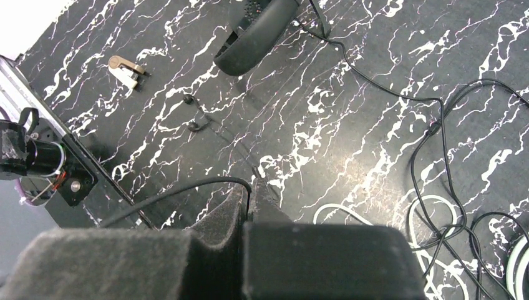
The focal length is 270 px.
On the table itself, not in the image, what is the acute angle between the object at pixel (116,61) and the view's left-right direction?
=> 11 deg.
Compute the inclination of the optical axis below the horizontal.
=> 74 deg.
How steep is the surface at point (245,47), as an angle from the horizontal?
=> 52 deg.
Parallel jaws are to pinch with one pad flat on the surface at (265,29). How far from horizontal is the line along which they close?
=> 49 deg.
